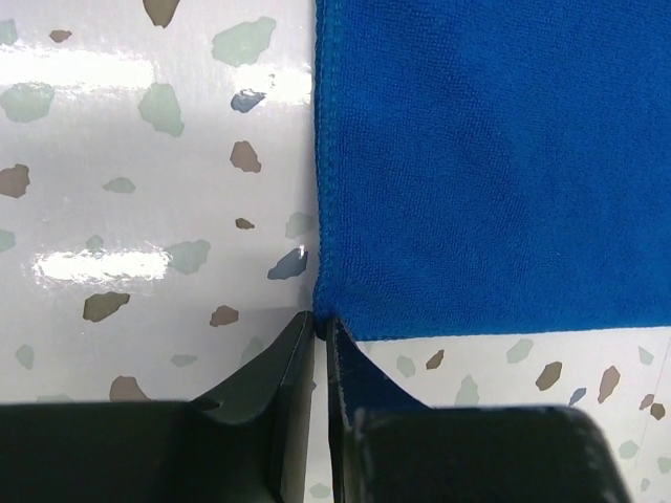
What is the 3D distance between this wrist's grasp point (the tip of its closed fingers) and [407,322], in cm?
3.5

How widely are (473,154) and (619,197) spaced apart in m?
0.071

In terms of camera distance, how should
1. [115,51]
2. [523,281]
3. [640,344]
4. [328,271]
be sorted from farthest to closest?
[640,344] → [523,281] → [328,271] → [115,51]

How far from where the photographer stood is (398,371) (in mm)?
92

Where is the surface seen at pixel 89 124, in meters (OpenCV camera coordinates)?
(-0.074, -0.038, 0.118)

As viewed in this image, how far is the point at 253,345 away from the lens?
15.0 cm

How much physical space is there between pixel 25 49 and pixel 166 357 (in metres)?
0.101

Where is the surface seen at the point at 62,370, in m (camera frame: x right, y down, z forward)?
(-0.094, 0.039, 0.135)

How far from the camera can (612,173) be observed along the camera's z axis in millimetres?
163

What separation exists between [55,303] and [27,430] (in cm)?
11.8

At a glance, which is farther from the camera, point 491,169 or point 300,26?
point 491,169

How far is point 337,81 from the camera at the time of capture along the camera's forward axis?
5.12 inches

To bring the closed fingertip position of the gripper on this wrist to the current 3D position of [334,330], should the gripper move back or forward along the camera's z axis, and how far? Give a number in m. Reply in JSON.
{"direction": "back", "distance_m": 0.019}

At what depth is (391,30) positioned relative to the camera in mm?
130

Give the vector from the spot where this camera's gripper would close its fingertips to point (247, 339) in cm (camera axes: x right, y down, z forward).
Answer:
(-2.6, 0.6, 0.1)

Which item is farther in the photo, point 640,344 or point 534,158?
point 640,344

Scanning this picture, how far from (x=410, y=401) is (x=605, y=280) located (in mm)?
147

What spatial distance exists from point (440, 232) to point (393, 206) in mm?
21

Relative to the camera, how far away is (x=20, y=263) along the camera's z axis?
12.3 cm

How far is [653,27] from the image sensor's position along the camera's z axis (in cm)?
15.3

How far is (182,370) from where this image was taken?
0.479 feet

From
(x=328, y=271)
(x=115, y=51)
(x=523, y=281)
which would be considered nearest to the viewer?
(x=115, y=51)

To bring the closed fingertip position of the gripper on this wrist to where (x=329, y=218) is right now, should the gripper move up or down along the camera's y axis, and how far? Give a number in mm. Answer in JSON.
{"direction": "up", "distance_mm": 37}

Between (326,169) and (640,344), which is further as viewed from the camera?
(640,344)

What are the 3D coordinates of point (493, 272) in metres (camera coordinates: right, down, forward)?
(0.060, 0.007, 0.162)

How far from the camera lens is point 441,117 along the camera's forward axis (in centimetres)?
14.1

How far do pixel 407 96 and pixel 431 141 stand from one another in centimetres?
1.7
